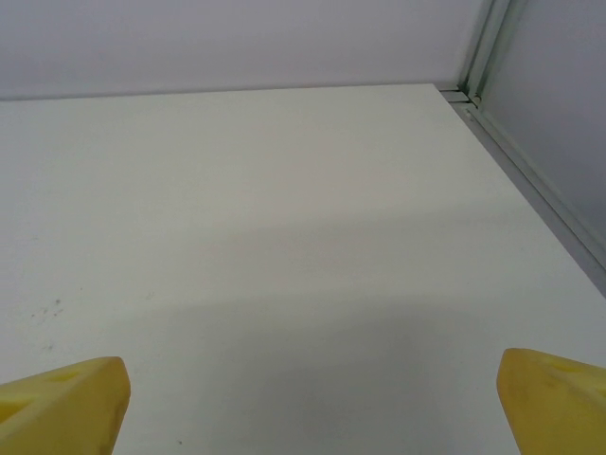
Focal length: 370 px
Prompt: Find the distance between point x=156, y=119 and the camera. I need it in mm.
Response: 355 mm

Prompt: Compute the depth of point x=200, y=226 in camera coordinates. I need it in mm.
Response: 264 mm

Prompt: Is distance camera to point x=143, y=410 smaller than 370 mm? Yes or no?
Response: yes

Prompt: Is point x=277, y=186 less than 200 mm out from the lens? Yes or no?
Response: no

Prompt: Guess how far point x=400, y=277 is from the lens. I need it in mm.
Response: 239 mm

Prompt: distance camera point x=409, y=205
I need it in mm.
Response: 285 mm

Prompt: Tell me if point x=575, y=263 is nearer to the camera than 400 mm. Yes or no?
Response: yes

